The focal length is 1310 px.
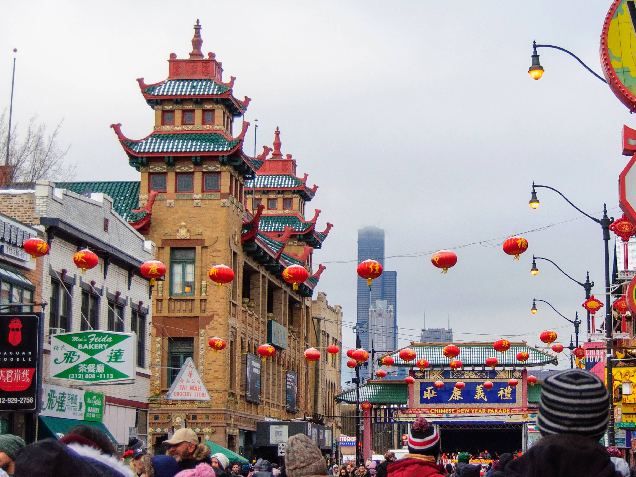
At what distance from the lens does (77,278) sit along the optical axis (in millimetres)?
40023

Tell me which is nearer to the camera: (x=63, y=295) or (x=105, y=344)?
(x=105, y=344)

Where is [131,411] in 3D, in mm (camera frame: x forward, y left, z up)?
(47003, 6500, -6040)

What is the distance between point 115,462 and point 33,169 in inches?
2048

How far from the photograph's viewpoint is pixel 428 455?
8.98 metres

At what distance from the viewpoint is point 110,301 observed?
144 ft

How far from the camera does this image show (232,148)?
57375mm

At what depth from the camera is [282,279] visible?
7370 cm

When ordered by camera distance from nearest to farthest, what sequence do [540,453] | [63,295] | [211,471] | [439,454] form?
[540,453]
[211,471]
[439,454]
[63,295]

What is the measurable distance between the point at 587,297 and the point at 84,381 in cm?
1735

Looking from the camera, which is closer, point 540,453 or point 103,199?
point 540,453

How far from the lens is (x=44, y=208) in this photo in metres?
37.4

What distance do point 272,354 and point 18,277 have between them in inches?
1265

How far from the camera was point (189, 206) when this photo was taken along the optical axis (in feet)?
191

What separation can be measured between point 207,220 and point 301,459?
50.1 meters

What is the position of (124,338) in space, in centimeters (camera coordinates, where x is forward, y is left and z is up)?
(3254, 468, -241)

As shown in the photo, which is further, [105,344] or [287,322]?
[287,322]

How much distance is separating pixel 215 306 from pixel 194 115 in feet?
28.5

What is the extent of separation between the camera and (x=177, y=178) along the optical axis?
193 feet

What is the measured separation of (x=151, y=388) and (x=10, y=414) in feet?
73.4

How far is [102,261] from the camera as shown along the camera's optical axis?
1683 inches

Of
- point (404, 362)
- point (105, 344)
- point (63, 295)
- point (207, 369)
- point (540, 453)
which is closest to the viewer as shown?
point (540, 453)

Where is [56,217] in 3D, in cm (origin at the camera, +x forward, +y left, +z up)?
(3746, 728, 59)
